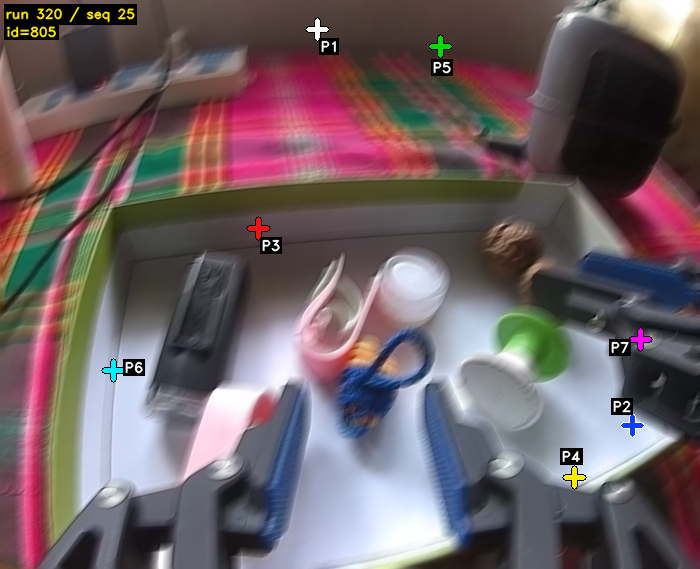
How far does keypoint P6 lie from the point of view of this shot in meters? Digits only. 0.133
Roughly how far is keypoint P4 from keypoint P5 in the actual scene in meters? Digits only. 0.530
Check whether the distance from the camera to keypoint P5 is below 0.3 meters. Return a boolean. False
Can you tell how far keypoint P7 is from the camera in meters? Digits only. 0.076
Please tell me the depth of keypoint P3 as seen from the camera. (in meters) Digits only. 0.174
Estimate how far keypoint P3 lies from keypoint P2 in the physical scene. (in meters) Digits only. 0.198
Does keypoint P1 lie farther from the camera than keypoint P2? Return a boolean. True
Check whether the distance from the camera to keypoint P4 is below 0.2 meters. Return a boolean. True
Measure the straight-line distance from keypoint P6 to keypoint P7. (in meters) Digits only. 0.180
